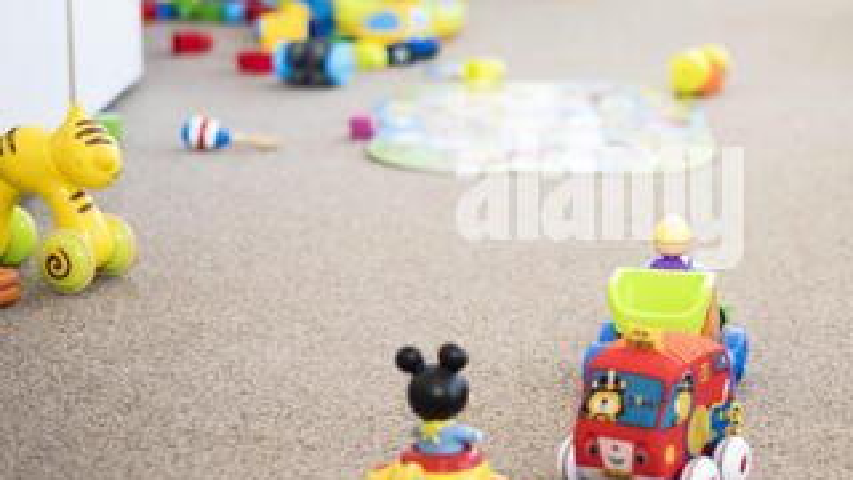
**Find the distance between the colorful play mat at 539,129 and the camera. Measure in meters. Digits only.**
3.62

**depth of the toy with blue handle at 219,137
Measure in meters. Digits only.**
3.48

